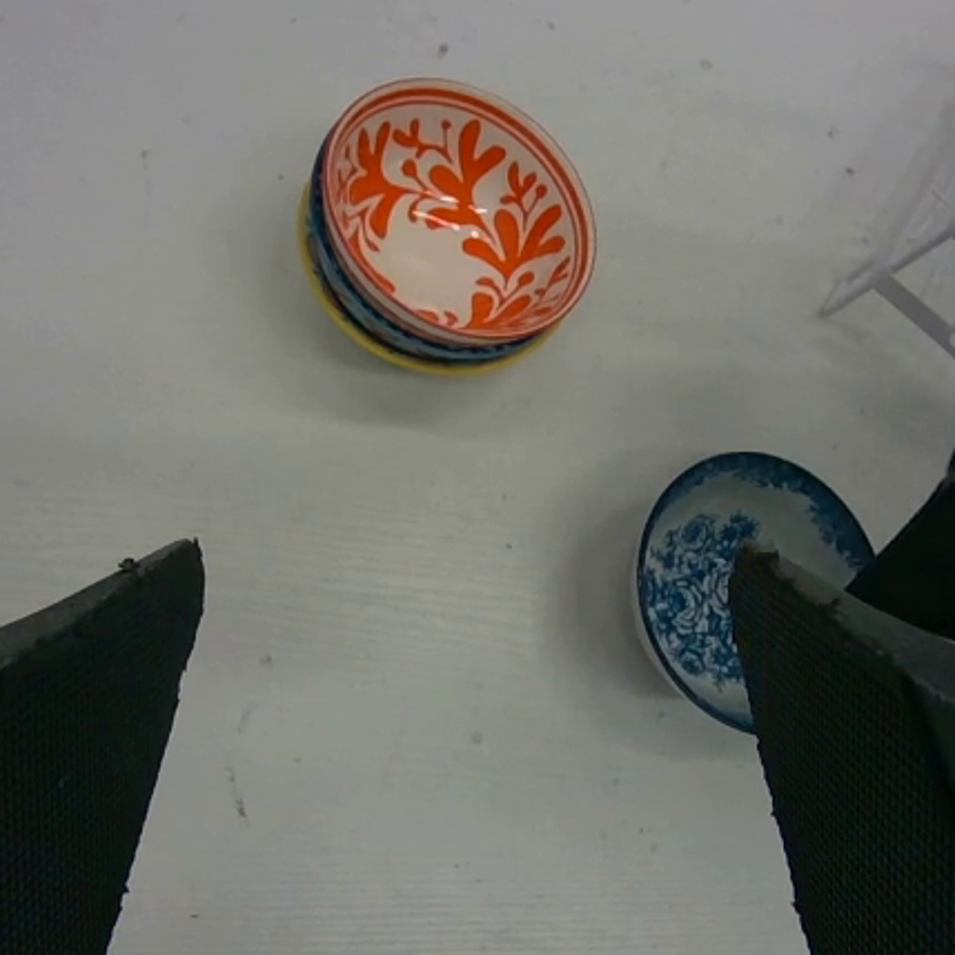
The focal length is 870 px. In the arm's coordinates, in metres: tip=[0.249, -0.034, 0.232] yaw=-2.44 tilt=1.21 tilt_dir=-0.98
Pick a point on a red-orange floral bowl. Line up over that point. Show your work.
Red-orange floral bowl: at (457, 208)
Going straight down, the gripper lands at: (317, 702)
Offset right in the picture ≈ 0.042 m
Offset up in the picture ≈ 0.211 m
Picture right, in the arm's axes = (cos(yaw), sin(yaw)) = (cos(-2.44), sin(-2.44)) = (-0.764, -0.645)
Picture up, in the arm's axes = (-sin(yaw), cos(yaw)) = (0.645, -0.764)
Move = offset right · picture right + offset up · picture up = 0.042 · (-0.764, -0.645) + 0.211 · (0.645, -0.764) = (0.104, -0.188) m
New position = tip + move = (0.249, -0.034) + (0.104, -0.188) = (0.353, -0.222) m
Length of the move = √(0.104² + (-0.188)²) = 0.215 m
Lined up already (within 0.02 m)? 0.215 ≥ 0.02, so no
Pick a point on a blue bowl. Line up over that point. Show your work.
Blue bowl: at (735, 497)
Going straight down, the gripper lands at: (317, 702)
Offset right in the picture ≈ 0.178 m
Offset up in the picture ≈ 0.092 m
Picture right, in the arm's axes = (cos(yaw), sin(yaw)) = (cos(-2.44), sin(-2.44)) = (-0.764, -0.645)
Picture up, in the arm's axes = (-sin(yaw), cos(yaw)) = (0.645, -0.764)
Move = offset right · picture right + offset up · picture up = 0.178 · (-0.764, -0.645) + 0.092 · (0.645, -0.764) = (-0.077, -0.185) m
New position = tip + move = (0.249, -0.034) + (-0.077, -0.185) = (0.172, -0.219) m
Length of the move = √((-0.077)² + (-0.185)²) = 0.200 m
Lined up already (within 0.02 m)? 0.200 ≥ 0.02, so no
